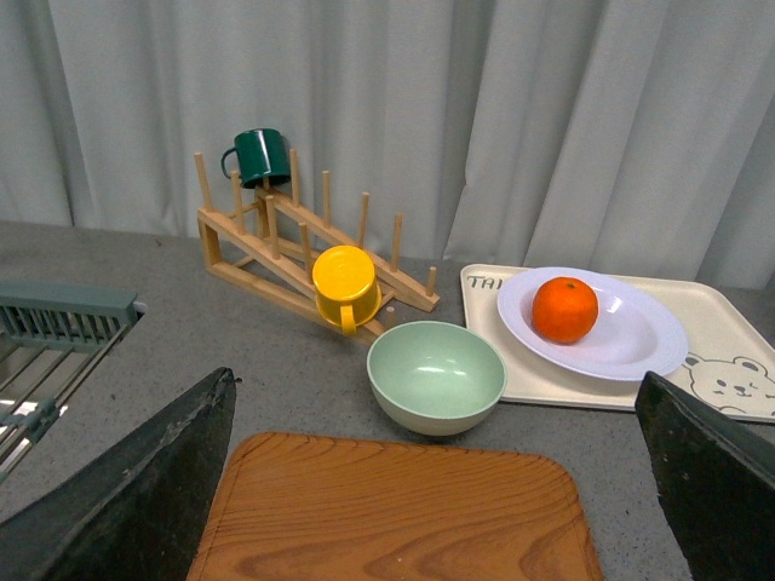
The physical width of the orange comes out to 2.9 inches.
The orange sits 22.0 inches from the camera.
